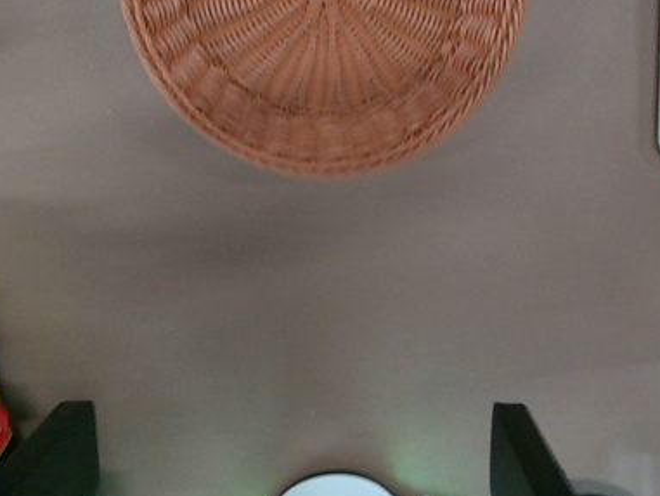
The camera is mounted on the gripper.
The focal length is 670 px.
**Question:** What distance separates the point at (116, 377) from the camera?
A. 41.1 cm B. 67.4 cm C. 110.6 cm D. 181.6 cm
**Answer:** B

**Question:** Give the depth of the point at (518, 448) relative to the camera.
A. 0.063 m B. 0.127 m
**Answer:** B

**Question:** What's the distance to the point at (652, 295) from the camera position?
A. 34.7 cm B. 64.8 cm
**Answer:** B

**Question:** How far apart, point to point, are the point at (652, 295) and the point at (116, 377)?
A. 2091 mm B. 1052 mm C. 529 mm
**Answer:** C

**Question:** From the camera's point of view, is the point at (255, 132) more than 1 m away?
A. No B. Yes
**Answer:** A

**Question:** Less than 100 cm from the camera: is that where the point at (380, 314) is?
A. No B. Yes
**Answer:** B

